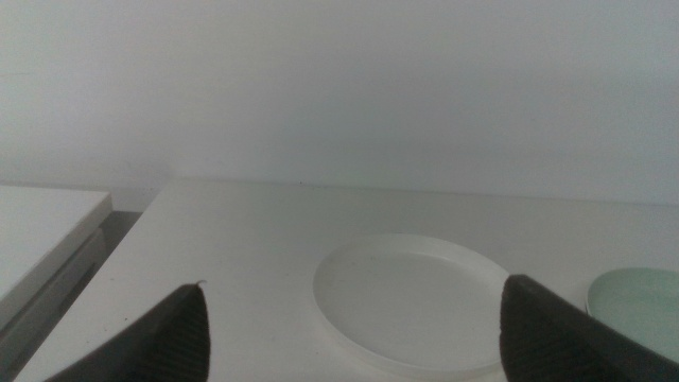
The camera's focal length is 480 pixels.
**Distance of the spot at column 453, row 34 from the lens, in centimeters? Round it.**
About 57 centimeters.

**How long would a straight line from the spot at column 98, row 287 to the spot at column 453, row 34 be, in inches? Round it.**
Estimated: 18 inches.

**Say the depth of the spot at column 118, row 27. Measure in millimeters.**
Maybe 571 millimeters.

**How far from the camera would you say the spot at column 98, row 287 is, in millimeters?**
Depth: 431 millimeters.

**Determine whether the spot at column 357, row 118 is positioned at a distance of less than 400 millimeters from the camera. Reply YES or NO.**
NO

